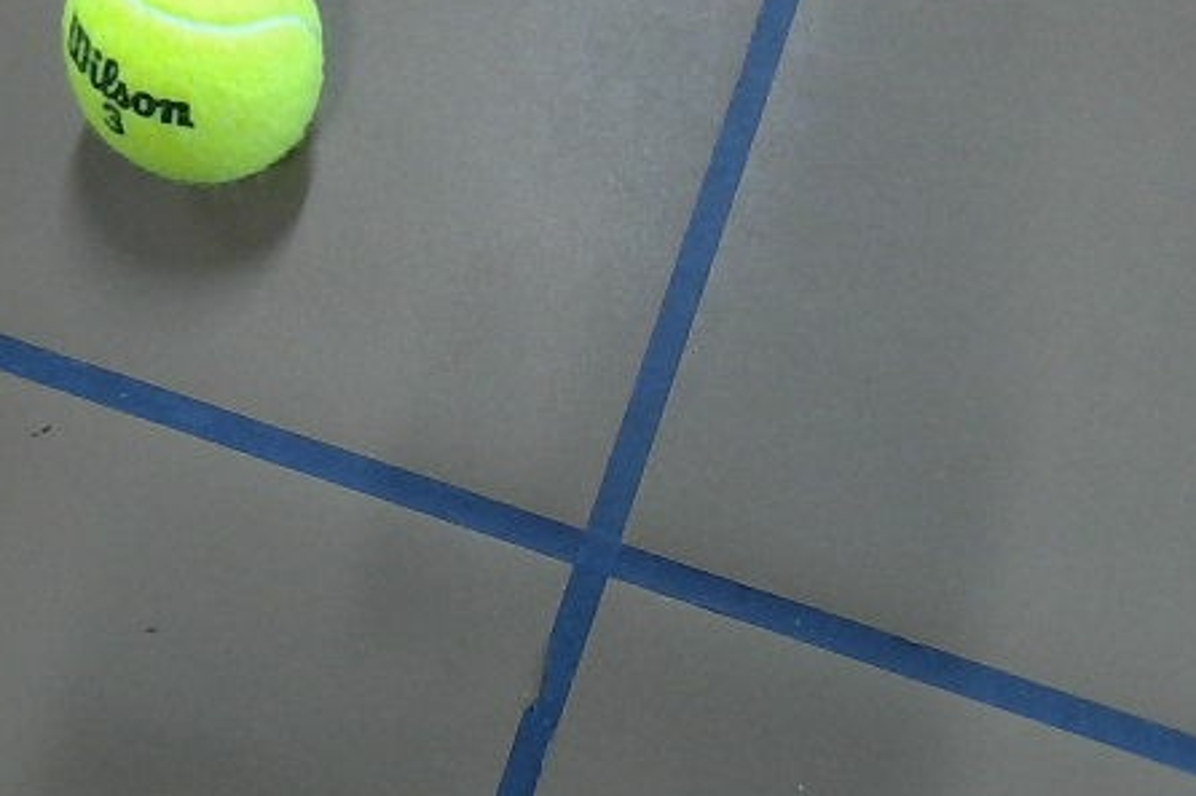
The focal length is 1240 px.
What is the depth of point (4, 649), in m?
0.342
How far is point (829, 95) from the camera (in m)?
0.368
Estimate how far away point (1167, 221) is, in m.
0.364
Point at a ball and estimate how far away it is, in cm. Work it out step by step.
Pixel: (191, 22)
Opposite edges: (64, 56), (321, 35)
Size in pixels = sqrt((321 - 64)^2 + (56 - 35)^2) = 258 px
Real size ≈ 6.5 cm
Distance = focal length * real size / size in pixels = 1240 * 6.5 / 258 = 31.2 cm
